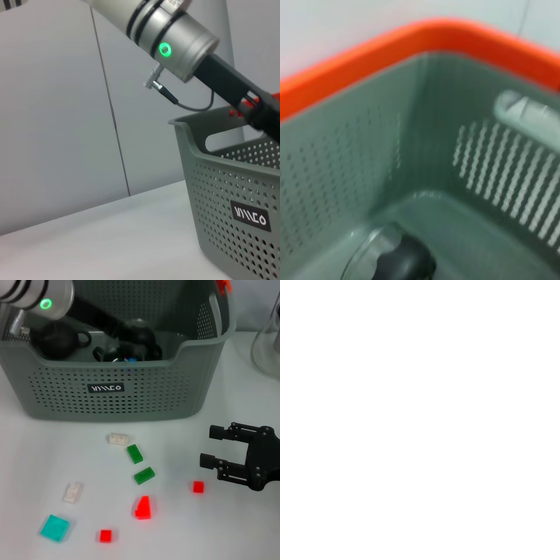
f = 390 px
camera depth of the spot at pixel <507, 170>:
35 centimeters
the dark handle @ <389, 268> depth value:
30 centimeters
Distance (the spot at pixel <547, 47>, the dark handle @ <389, 268>):
37 centimeters
distance camera to the spot at pixel <402, 156>:
38 centimeters
farther from lens, the spot at pixel <547, 47> or the spot at pixel <557, 188>:
the spot at pixel <547, 47>
closest to lens, the spot at pixel <322, 271> or the spot at pixel <389, 37>:
the spot at pixel <389, 37>
